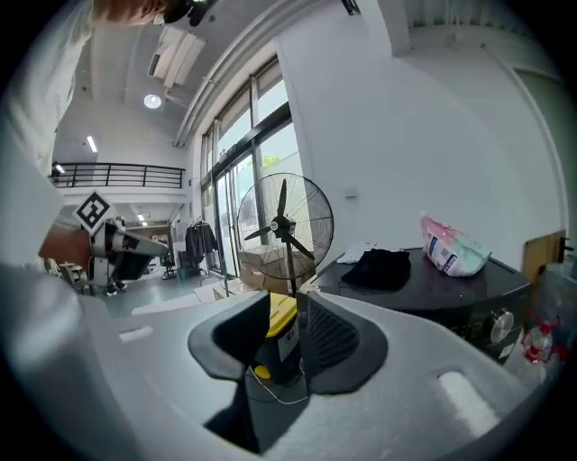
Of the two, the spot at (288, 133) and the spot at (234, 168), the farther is the spot at (234, 168).
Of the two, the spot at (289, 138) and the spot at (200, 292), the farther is the spot at (200, 292).
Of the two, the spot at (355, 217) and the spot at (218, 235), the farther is the spot at (218, 235).
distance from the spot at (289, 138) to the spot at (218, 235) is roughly 2.45 metres
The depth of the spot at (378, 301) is 0.23 metres.
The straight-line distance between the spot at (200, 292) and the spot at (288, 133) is 3.07 metres.
